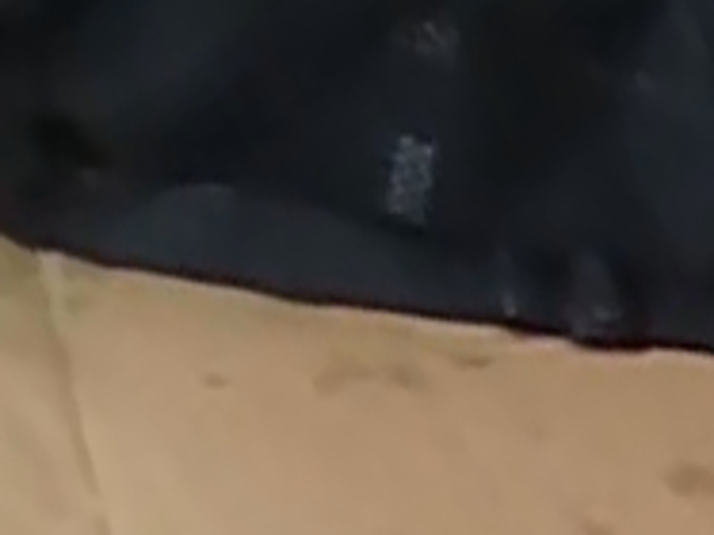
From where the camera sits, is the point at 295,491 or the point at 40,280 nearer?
the point at 295,491

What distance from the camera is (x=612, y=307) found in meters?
0.527

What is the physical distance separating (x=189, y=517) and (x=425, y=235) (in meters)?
0.129

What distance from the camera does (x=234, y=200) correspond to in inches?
20.90

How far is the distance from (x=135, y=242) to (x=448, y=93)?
84 millimetres

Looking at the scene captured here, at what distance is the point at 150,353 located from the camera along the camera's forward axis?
1.648ft

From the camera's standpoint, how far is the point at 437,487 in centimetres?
46.8

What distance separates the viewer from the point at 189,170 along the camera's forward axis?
543 mm

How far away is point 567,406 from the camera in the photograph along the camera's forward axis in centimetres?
50.2

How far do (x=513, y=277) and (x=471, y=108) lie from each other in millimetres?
43

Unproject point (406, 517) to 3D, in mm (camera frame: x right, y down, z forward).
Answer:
(10, 52, 458)

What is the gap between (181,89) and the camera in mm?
533

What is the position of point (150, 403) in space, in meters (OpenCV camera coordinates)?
(-0.045, 0.030, 0.485)

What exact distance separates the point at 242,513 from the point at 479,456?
0.056 metres

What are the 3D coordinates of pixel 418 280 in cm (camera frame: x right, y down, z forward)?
(1.5, 0.3, 55.6)

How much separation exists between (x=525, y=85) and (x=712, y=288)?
0.223 ft

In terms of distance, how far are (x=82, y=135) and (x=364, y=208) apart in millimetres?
71

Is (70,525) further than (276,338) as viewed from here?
No

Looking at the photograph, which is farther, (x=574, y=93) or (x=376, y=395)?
(x=574, y=93)

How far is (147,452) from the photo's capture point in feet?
1.544

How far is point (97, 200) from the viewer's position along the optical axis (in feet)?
1.786
